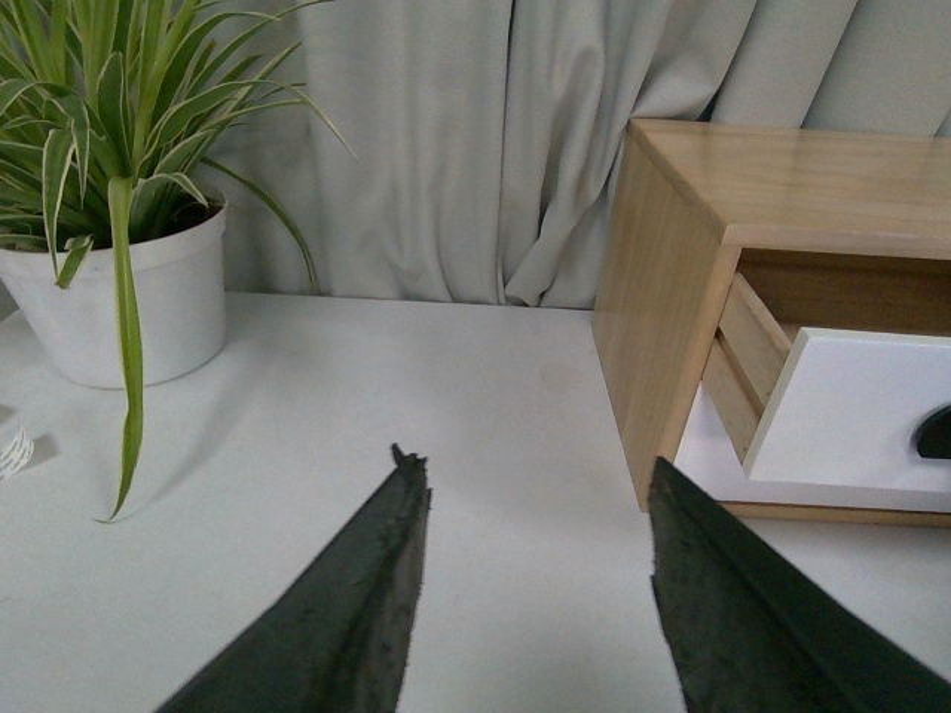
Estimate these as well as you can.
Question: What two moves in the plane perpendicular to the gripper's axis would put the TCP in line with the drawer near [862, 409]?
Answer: Shift 15.2 centimetres right and 6.8 centimetres down.

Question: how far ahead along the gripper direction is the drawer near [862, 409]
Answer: Close to 12.4 centimetres.

